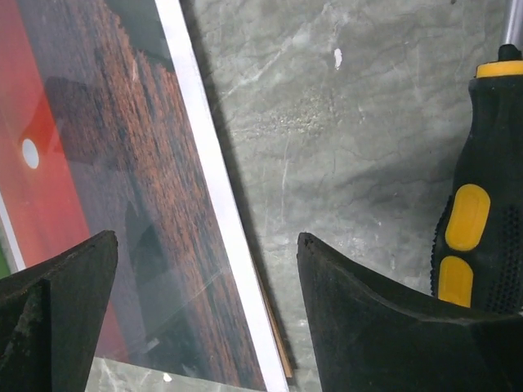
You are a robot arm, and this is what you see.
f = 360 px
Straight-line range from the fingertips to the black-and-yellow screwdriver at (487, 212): 102 millimeters.
